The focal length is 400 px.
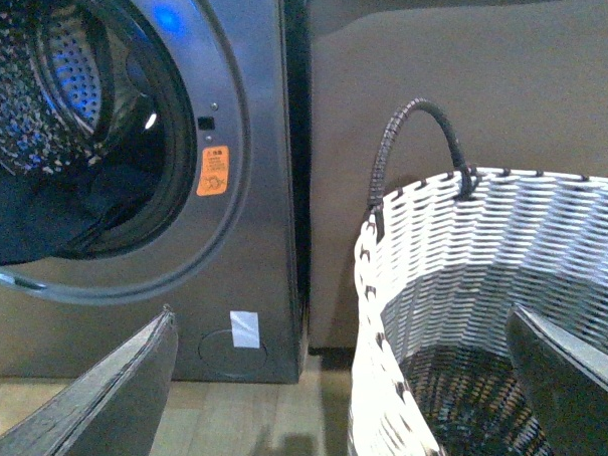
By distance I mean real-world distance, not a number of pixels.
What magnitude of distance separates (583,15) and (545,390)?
0.315 metres

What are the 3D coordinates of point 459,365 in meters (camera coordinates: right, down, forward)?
(0.207, 0.182, 0.531)

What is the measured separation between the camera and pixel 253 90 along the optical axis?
0.332 m

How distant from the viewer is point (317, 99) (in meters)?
0.349

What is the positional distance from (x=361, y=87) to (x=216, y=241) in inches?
9.12

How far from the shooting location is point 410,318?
48.4cm

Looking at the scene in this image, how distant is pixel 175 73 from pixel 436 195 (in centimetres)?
26.3

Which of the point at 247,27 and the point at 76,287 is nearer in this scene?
the point at 247,27

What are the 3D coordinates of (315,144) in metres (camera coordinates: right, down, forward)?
(0.010, -0.079, 0.379)

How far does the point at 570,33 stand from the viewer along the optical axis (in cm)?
29.6

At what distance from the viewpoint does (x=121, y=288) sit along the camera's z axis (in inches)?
20.10

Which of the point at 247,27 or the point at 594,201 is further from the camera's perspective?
the point at 594,201

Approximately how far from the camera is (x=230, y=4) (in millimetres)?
298

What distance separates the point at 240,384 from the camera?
0.635 metres

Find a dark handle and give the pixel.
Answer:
(440,116)

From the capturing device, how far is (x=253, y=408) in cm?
61.8

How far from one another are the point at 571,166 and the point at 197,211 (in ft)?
1.211

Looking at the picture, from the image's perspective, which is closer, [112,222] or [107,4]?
[107,4]
